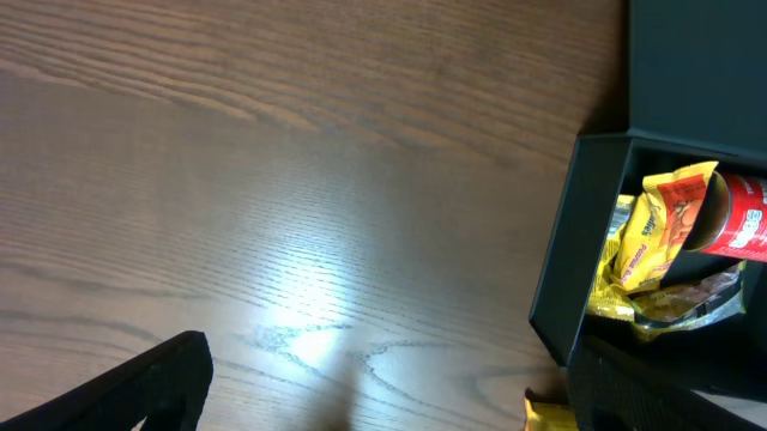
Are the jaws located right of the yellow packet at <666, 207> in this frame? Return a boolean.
false
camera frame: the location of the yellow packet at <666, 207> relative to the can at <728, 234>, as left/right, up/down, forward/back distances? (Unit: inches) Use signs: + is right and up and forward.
[-1.5, +0.8, +0.4]
